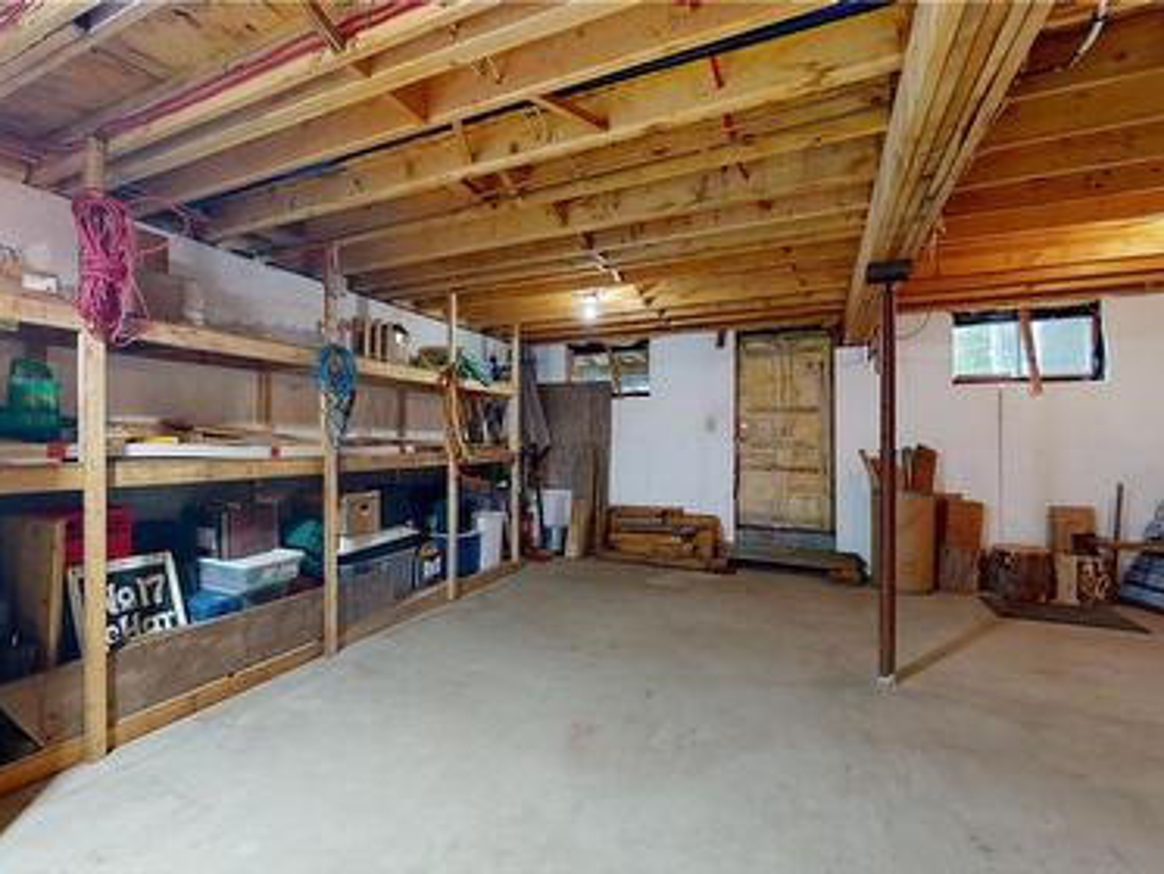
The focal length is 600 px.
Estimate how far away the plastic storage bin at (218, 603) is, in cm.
282.1
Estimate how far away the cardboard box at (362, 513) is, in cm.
374.2
